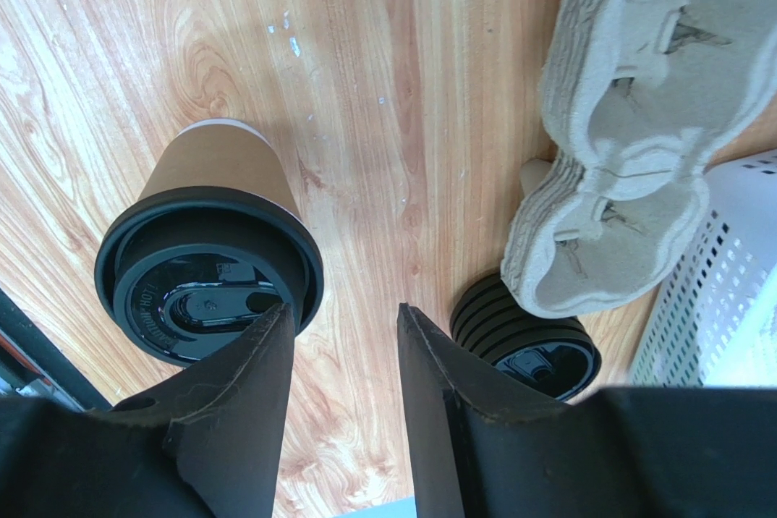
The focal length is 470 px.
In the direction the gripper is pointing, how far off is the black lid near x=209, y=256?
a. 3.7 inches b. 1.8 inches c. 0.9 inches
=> c
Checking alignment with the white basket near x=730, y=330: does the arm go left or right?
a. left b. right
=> b
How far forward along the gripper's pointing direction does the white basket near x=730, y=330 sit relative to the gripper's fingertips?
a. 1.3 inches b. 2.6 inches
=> b
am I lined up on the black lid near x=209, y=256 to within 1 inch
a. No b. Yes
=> a
